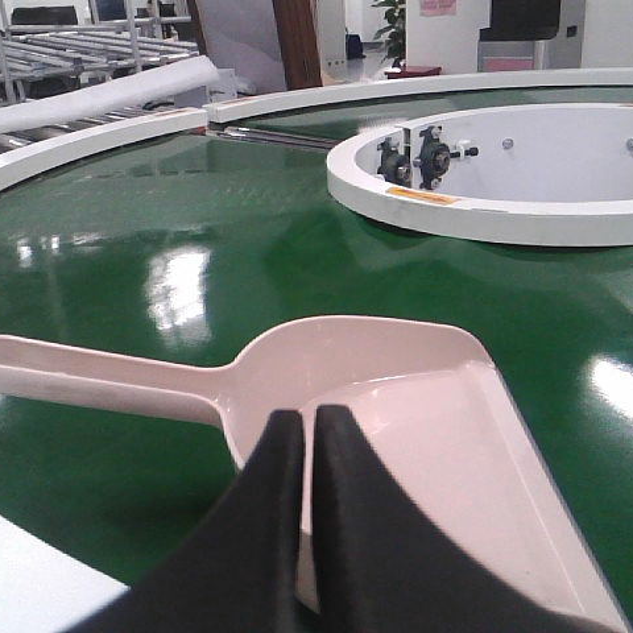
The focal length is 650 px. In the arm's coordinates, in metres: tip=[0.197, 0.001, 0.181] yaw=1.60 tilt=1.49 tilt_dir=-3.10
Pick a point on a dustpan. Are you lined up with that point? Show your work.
Dustpan: at (430, 410)
Where the gripper would land, going straight down: below the image
Error right in the image: about 0.066 m
Error up in the image: about 0.230 m
Image right, in the arm's axes = (cos(yaw), sin(yaw)) = (cos(1.60), sin(1.60)) = (-0.029, 1.000)
Image up, in the arm's axes = (-sin(yaw), cos(yaw)) = (-1.000, -0.029)
Move = error right * image right + error up * image up = 0.066 * (-0.029, 1.000) + 0.230 * (-1.000, -0.029) = (-0.232, 0.059) m
New position = tip + move = (0.197, 0.001) + (-0.232, 0.059) = (-0.035, 0.060) m
Length of the move = sqrt((-0.232)^2 + 0.059^2) = 0.239 m
Lined up (within 0.02 m)? 0.239 >= 0.02, so no
